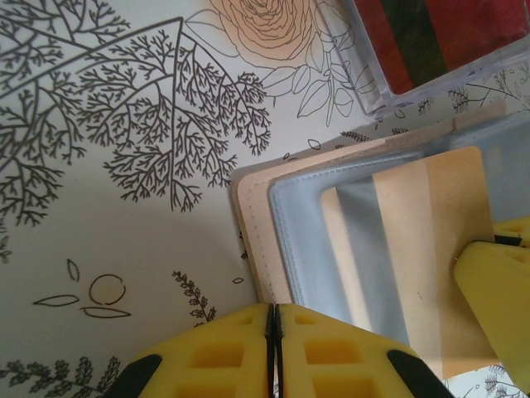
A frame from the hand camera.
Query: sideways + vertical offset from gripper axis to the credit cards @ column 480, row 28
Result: The gripper should go 0.059 m right and 0.076 m up.
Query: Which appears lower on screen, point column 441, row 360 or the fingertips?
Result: In the photo, point column 441, row 360 appears lower than the fingertips.
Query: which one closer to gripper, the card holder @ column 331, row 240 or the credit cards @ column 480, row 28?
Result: The nearer one: the card holder.
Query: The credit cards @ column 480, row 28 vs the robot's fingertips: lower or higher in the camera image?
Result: The credit cards @ column 480, row 28 is higher in the camera image.
